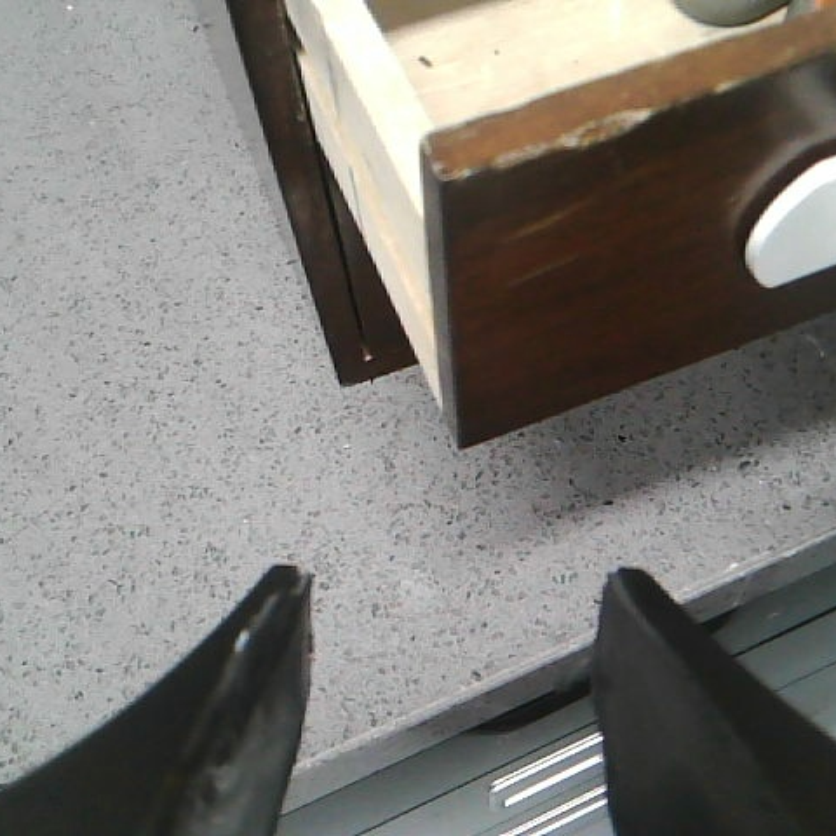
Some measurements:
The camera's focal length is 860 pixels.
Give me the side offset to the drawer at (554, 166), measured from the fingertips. 1.4 centimetres to the right.
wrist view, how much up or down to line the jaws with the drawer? 5.8 centimetres up.
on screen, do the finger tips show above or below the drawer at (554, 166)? Below.
